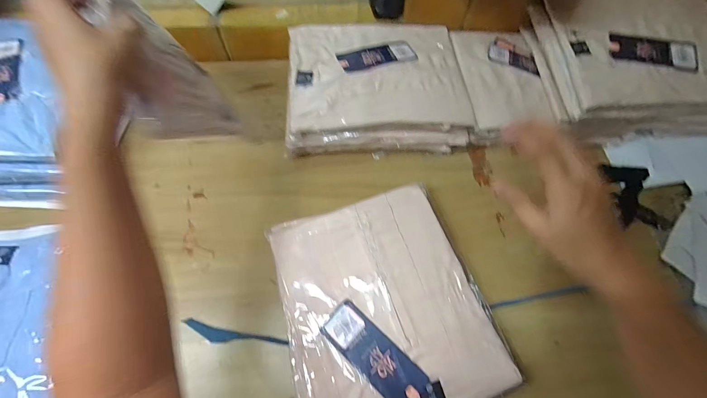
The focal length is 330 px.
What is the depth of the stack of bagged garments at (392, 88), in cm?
50.8
